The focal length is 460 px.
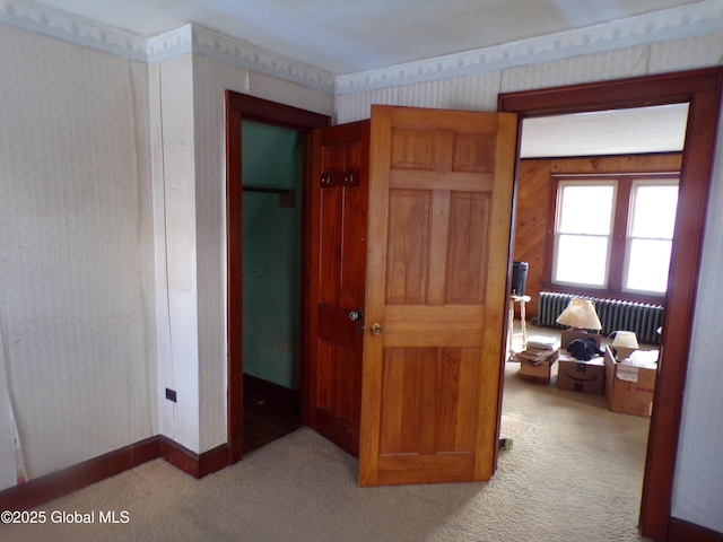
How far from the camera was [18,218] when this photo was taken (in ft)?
6.93

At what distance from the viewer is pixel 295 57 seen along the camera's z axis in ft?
8.80

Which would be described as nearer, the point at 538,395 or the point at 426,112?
the point at 426,112

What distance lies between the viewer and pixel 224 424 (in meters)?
2.65

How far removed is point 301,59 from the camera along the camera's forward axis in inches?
107

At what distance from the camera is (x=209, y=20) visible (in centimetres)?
220

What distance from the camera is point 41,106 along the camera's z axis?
2135mm

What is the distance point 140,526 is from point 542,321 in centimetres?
555

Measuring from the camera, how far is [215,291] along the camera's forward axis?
2.54 metres

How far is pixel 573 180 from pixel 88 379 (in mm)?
6096

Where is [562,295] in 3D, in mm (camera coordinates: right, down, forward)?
(2741, 332, 6262)

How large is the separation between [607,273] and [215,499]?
5.66 m

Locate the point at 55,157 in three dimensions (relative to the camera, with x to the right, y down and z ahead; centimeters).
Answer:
(-147, -55, 220)

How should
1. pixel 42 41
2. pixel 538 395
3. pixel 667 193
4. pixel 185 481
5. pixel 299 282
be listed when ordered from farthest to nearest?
pixel 667 193 > pixel 538 395 > pixel 299 282 > pixel 185 481 > pixel 42 41

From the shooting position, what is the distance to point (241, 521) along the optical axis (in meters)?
2.22

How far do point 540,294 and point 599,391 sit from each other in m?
2.53

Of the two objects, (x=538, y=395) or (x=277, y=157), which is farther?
(x=538, y=395)

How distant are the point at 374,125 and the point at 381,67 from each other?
714mm

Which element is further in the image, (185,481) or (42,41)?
(185,481)

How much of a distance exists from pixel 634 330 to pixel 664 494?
160 inches

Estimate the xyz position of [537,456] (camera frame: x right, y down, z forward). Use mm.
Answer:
(1118, 1183, 2916)

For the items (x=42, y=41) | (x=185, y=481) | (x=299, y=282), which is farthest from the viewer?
(x=299, y=282)

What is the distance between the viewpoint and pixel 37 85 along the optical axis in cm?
212
